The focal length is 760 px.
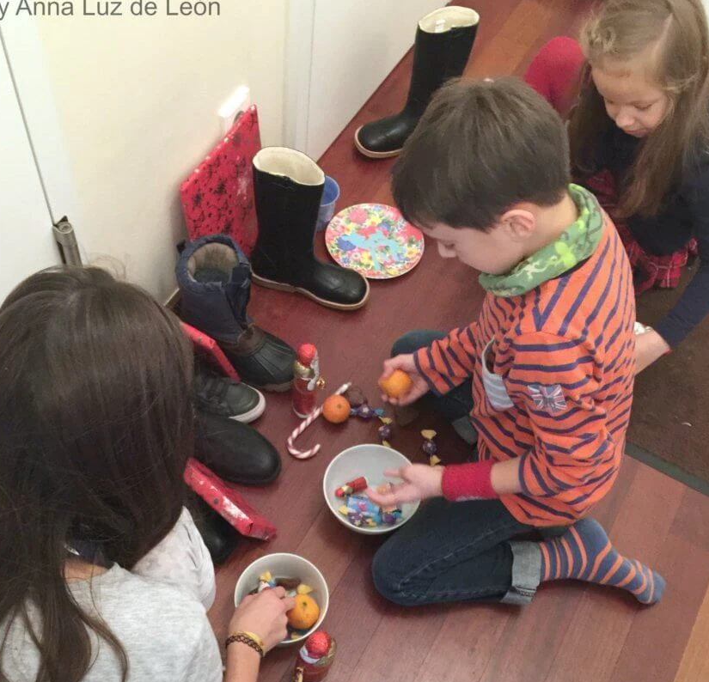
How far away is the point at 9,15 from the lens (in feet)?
2.96

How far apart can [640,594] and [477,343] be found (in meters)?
0.53

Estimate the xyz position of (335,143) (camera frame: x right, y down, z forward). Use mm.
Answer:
(-50, -514, 1993)

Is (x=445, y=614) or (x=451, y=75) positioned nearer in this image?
(x=445, y=614)

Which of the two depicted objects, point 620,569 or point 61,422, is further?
point 620,569

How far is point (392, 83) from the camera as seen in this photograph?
2.16 meters

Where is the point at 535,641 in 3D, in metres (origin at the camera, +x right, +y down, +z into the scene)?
(0.31, 0.51, 1.30)

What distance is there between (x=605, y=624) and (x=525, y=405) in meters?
0.51

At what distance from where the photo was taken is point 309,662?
1.15m

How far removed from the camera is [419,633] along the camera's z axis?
50.6 inches

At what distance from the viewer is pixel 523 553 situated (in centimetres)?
128

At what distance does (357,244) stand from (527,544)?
2.63ft

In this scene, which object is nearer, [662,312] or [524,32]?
[662,312]

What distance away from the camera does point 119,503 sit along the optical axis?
68 cm

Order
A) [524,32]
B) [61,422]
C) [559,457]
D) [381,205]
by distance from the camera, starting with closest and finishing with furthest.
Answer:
[61,422]
[559,457]
[381,205]
[524,32]

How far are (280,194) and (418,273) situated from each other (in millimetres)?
434

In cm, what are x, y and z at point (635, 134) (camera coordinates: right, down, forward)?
(50, -36, 136)

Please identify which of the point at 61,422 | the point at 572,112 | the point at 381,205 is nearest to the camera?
the point at 61,422

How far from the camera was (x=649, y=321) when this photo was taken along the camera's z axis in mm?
1739

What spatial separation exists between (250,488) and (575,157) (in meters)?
0.93

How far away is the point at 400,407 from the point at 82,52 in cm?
83

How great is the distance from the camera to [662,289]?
5.87 feet

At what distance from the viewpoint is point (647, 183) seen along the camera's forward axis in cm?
138
